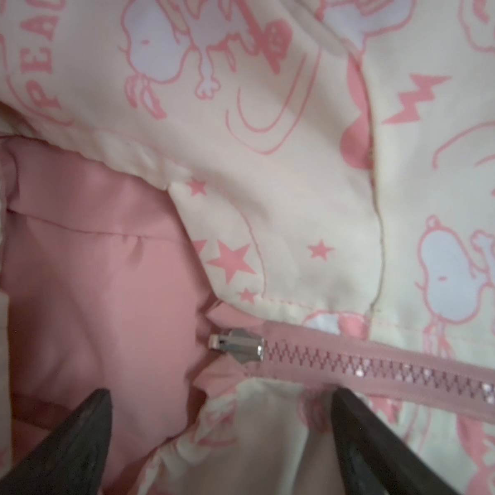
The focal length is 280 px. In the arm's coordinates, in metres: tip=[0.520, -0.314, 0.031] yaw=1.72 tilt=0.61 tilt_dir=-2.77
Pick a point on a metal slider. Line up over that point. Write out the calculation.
Metal slider: at (240, 346)
Where the gripper would land: (220, 400)
Error right in the picture: about 0.008 m
Error up in the picture: about 0.018 m
Picture right, in the arm's axes = (cos(yaw), sin(yaw)) = (cos(1.72), sin(1.72)) = (-0.149, 0.989)
Picture up, in the arm's axes = (-sin(yaw), cos(yaw)) = (-0.989, -0.149)
Move = error right * picture right + error up * picture up = 0.008 * (-0.149, 0.989) + 0.018 * (-0.989, -0.149) = (-0.019, 0.005) m
New position = tip + move = (0.520, -0.314) + (-0.019, 0.005) = (0.501, -0.309) m
Length of the move = sqrt((-0.019)^2 + 0.005^2) = 0.01965 m
Lined up before moving (within 0.02 m)? 0.01965 < 0.02, so yes
